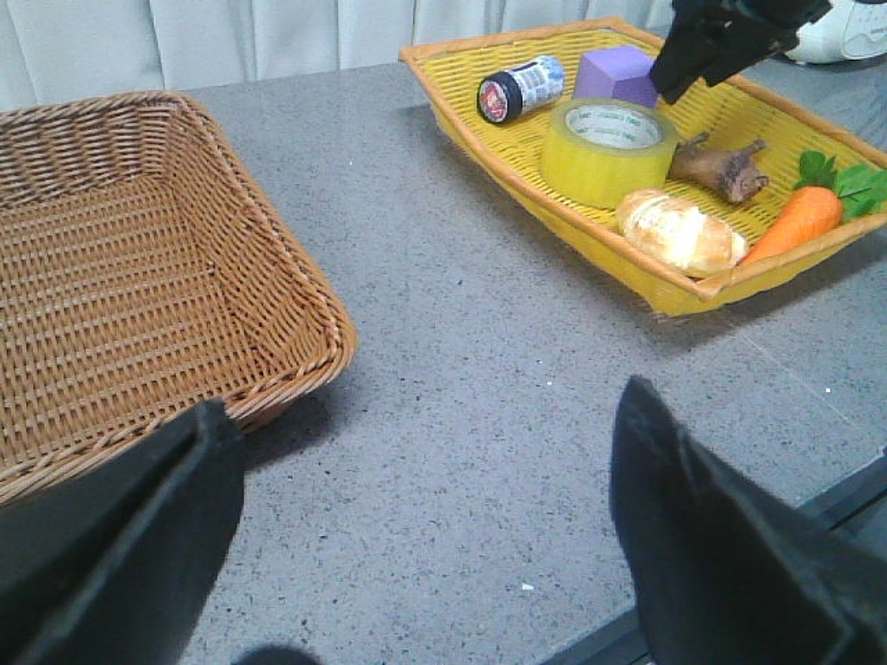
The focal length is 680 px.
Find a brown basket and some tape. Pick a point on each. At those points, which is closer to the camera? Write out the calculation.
Brown basket: at (158, 287), depth ≈ 44.7 cm
Tape: at (607, 148), depth ≈ 54.7 cm
Comparison: 44.7 < 54.7
Closer: brown basket
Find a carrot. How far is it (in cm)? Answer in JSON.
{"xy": [829, 194], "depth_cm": 53.1}
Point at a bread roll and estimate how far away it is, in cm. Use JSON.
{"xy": [667, 227], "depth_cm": 47.1}
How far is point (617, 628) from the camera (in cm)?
31.9
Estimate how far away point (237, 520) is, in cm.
10.9
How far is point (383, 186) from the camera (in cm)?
59.1
